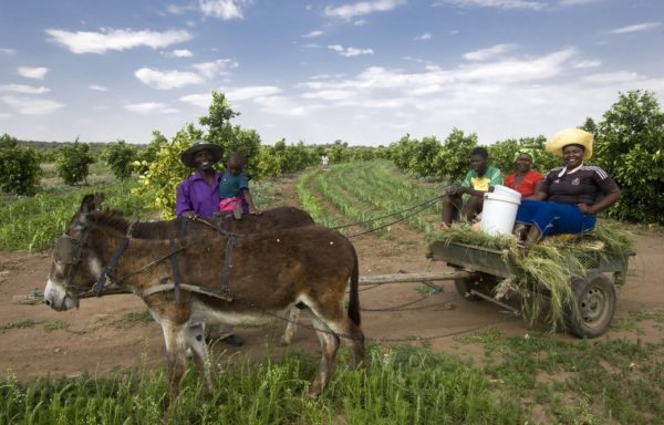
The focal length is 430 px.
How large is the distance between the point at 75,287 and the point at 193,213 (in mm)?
1711

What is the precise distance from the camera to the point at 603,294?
5574mm

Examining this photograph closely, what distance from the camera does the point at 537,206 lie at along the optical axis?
5297 millimetres

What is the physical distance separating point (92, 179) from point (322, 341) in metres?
35.8

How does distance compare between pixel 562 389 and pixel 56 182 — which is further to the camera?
pixel 56 182

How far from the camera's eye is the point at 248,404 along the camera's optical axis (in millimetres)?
3902

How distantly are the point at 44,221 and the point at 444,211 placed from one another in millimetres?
11068

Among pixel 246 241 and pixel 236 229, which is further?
pixel 236 229

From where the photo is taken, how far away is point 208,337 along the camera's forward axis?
5.79 m

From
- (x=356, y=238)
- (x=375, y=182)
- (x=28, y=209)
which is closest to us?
(x=356, y=238)

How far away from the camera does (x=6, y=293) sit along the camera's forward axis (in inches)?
309

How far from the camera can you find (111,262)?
12.6 ft

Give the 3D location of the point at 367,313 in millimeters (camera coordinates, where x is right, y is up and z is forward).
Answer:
(564, -1588, 6770)

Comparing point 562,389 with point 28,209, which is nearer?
point 562,389

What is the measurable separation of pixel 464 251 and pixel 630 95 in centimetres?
1098

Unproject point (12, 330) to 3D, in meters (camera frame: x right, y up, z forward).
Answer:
(-4.57, -1.69, 6.17)

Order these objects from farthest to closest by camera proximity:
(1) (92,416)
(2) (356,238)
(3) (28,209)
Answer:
(3) (28,209) > (2) (356,238) > (1) (92,416)

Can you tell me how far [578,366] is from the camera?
465 centimetres

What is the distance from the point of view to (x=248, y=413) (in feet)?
12.0

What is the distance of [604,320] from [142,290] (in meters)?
5.51

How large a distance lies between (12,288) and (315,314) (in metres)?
7.16

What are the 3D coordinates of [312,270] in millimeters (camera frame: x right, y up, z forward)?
(-180, -539, 4000)

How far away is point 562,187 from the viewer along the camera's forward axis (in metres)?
5.70
